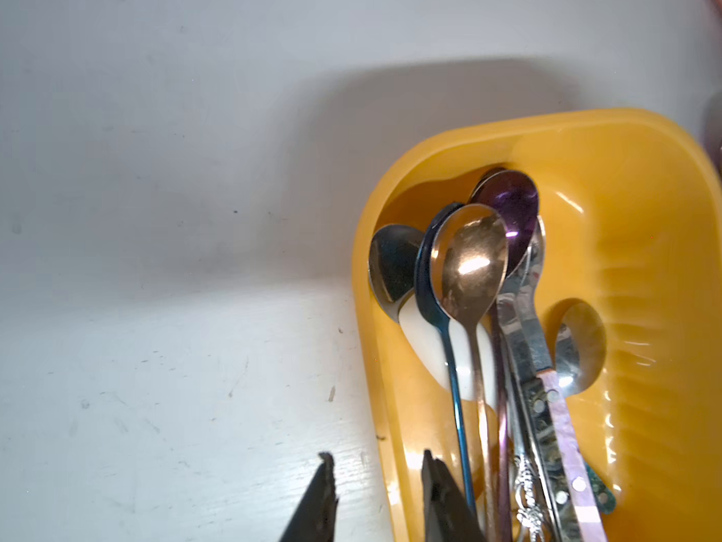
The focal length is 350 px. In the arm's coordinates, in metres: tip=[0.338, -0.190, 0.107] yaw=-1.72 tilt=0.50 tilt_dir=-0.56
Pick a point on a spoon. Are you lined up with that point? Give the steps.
Spoon: pixel (469, 261)
Going straight down, the gripper lands at: (342, 377)
Gap right in the picture: about 0.054 m
Gap up in the picture: about 0.057 m
Picture right, in the arm's axes = (cos(yaw), sin(yaw)) = (cos(-1.72), sin(-1.72)) = (-0.149, -0.989)
Picture up, in the arm's axes = (-sin(yaw), cos(yaw)) = (0.989, -0.149)
Move = gap right * picture right + gap up * picture up = 0.054 * (-0.149, -0.989) + 0.057 * (0.989, -0.149) = (0.048, -0.062) m
Goal = tip + move = (0.338, -0.190) + (0.048, -0.062) = (0.386, -0.252) m
Distance to move = sqrt(0.048^2 + (-0.062)^2) = 0.078 m
Lined up (within 0.02 m)? 0.078 >= 0.02, so no
